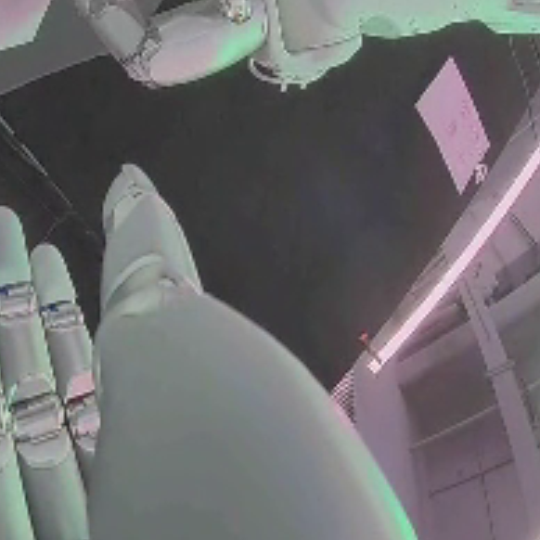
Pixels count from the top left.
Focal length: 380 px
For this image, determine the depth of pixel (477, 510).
about 2.16 m
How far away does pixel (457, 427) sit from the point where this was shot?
about 2.50 m
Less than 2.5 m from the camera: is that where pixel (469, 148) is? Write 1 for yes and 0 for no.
1
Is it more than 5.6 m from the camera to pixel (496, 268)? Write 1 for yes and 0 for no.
0
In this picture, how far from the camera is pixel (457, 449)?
about 2.50 m
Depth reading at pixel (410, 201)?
about 1.18 m
